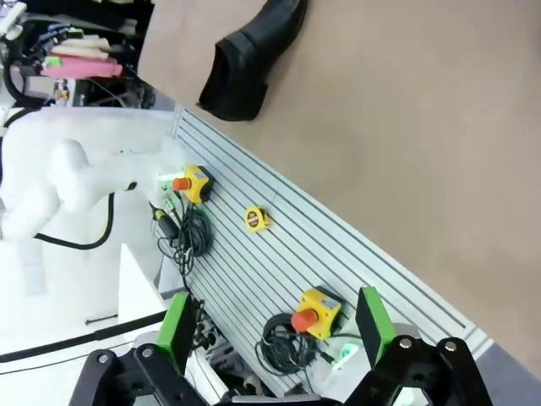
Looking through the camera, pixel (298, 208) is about 64.5 cm away.
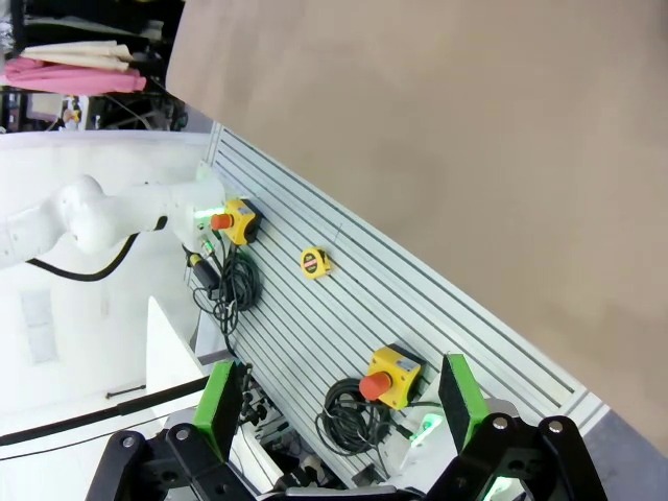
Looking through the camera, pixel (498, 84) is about 32.6 cm away.
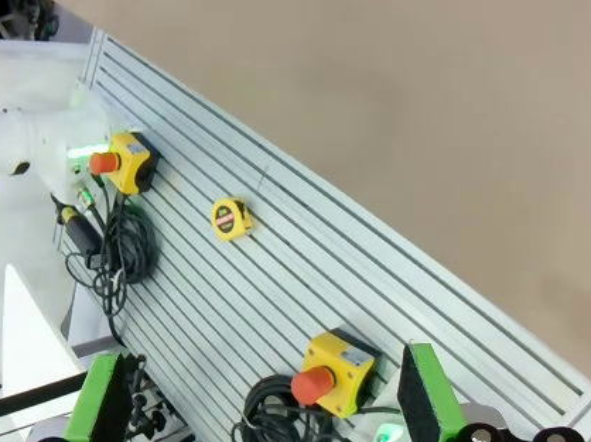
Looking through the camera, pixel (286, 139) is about 47.3 cm away.
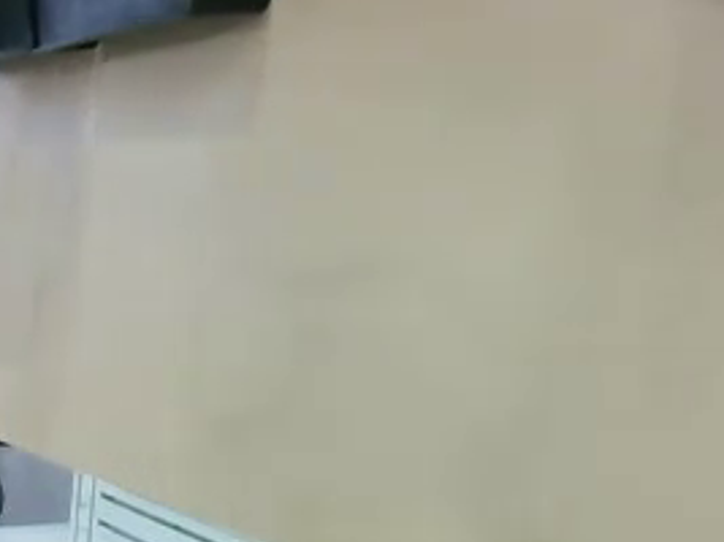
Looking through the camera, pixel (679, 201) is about 43.0 cm away.
